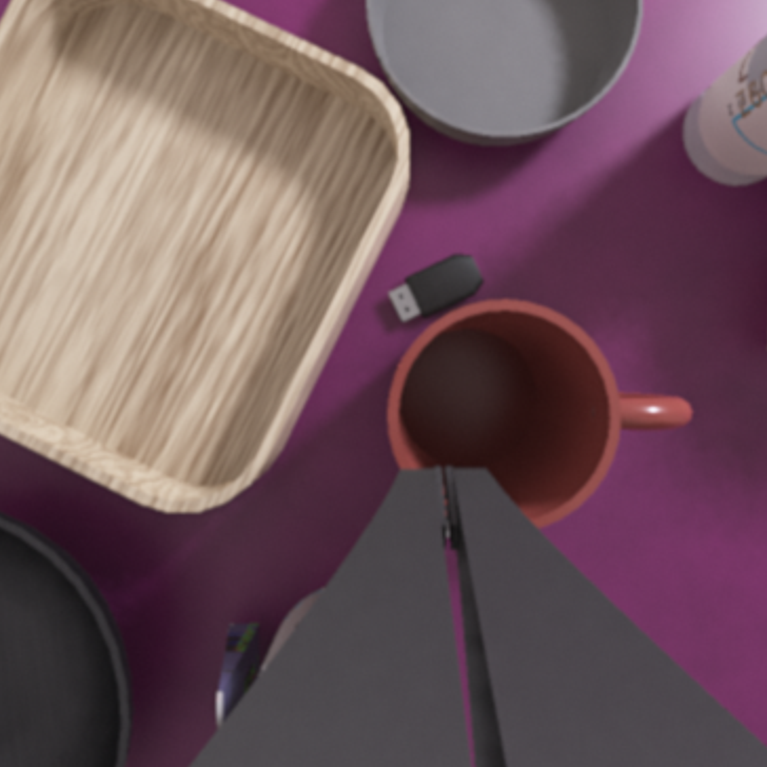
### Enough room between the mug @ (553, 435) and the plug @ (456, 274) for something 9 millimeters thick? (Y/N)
N

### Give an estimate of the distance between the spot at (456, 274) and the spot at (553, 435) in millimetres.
About 82 millimeters

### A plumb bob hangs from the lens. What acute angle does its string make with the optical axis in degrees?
About 2°

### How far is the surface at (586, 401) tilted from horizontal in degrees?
About 90°

